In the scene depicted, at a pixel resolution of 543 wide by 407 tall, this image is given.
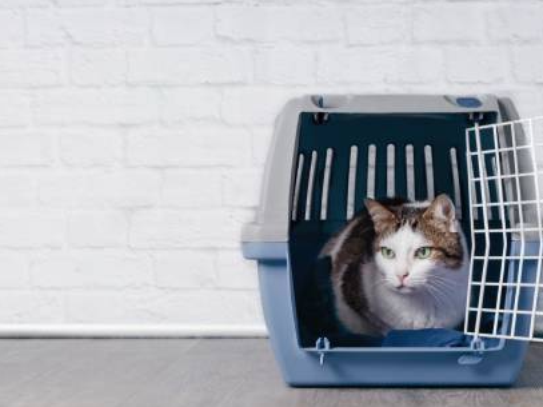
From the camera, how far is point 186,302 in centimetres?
205

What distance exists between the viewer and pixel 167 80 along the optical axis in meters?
2.04

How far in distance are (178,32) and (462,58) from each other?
626 millimetres

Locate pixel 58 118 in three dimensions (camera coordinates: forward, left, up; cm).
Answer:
(206, 47, 19)

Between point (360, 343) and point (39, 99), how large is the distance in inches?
37.7

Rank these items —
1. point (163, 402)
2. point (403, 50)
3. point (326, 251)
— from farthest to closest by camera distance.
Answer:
1. point (403, 50)
2. point (326, 251)
3. point (163, 402)

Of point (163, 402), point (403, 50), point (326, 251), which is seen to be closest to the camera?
point (163, 402)

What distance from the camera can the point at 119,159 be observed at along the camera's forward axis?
2.05 m

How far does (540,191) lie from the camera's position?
195 centimetres

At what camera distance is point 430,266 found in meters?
1.50

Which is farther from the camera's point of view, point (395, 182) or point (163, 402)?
point (395, 182)

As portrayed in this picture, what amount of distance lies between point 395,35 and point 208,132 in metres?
0.46

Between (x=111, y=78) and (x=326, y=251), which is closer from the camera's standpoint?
(x=326, y=251)

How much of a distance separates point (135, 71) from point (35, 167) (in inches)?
12.2

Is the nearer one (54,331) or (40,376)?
(40,376)

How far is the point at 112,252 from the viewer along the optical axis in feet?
6.73

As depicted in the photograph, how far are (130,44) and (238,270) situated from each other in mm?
553

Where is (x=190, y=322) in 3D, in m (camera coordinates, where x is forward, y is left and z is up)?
(2.05, 0.18, -0.26)

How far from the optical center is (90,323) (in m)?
2.06

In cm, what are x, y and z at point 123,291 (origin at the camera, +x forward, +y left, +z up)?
(205, 33, -20)

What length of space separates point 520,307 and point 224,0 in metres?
1.00

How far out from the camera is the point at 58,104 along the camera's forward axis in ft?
6.78

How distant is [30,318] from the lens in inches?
81.8
